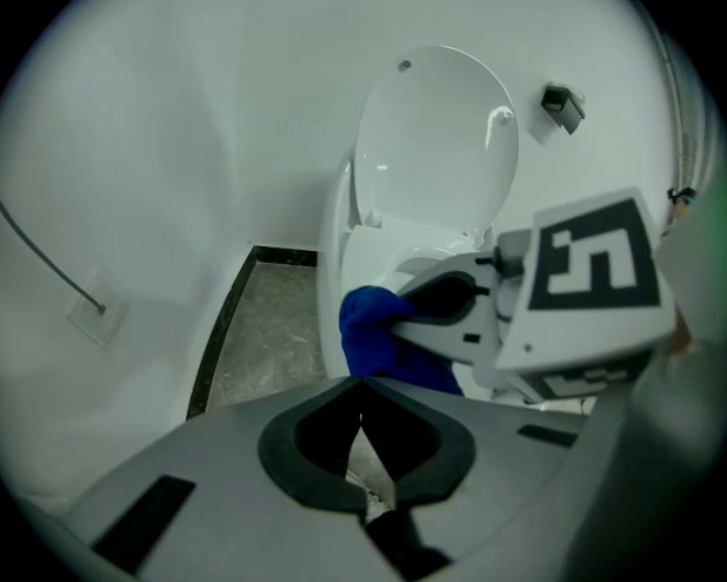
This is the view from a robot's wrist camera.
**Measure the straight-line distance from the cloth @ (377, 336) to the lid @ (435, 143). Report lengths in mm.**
368 millimetres

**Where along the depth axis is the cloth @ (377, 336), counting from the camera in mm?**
152 millimetres

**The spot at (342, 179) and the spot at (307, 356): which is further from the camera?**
the spot at (307, 356)

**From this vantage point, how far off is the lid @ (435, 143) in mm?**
270 millimetres

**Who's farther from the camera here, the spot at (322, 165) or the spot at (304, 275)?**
the spot at (304, 275)

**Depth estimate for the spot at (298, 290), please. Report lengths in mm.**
680 millimetres

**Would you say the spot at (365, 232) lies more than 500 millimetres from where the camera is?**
no

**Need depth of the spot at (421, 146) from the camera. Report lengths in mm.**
273 millimetres

